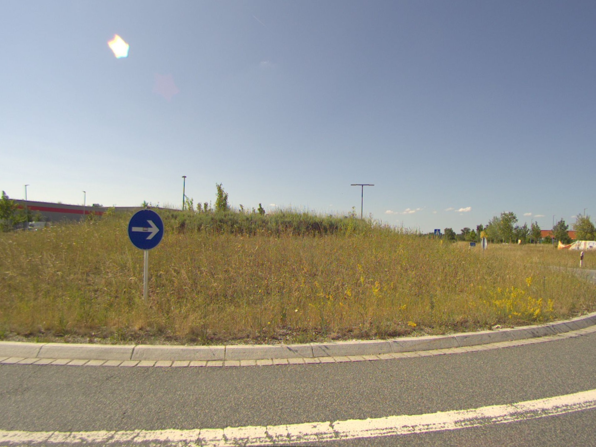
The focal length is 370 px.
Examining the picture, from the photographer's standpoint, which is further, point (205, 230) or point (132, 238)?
point (205, 230)

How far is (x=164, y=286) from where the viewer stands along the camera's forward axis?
256 inches

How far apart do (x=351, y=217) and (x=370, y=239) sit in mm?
2897

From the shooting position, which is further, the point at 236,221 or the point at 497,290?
the point at 236,221

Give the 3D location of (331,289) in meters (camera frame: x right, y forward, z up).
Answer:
(0.64, 7.12, -1.22)

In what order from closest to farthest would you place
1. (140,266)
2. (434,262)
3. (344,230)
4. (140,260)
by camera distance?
(140,266) → (140,260) → (434,262) → (344,230)

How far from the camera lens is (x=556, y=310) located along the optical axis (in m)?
6.59

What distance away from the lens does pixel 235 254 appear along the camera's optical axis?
831 cm

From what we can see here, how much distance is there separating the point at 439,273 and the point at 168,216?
8.56 meters

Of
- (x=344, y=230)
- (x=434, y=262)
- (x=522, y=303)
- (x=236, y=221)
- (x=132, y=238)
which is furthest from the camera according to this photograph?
(x=344, y=230)

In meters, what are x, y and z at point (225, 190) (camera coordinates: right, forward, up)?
(-3.07, 15.33, 1.34)

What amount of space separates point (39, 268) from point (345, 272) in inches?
254

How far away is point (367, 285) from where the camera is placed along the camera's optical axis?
7.12 m

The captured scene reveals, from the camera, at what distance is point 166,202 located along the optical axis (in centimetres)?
1320

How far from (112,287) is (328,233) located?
258 inches

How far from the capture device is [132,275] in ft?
23.5

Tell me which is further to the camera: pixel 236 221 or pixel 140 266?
pixel 236 221

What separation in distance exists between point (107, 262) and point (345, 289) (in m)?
5.18

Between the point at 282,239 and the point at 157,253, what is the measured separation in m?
3.63

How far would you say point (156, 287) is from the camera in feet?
22.2

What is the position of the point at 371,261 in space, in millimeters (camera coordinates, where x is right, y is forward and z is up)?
(1703, 8609, -844)

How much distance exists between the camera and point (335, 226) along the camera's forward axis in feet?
36.4

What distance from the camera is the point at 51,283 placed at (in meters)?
6.95
